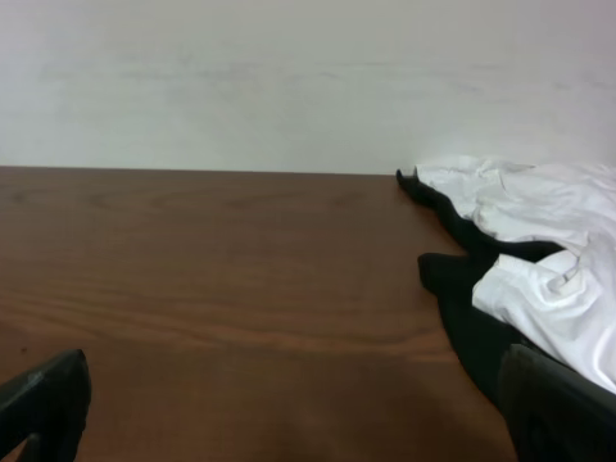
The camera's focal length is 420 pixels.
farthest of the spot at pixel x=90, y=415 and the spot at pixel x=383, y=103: the spot at pixel x=383, y=103
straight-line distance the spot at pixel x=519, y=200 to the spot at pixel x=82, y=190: 575 millimetres
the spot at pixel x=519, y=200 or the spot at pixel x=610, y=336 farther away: the spot at pixel x=519, y=200
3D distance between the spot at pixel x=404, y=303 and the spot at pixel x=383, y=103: 298 millimetres
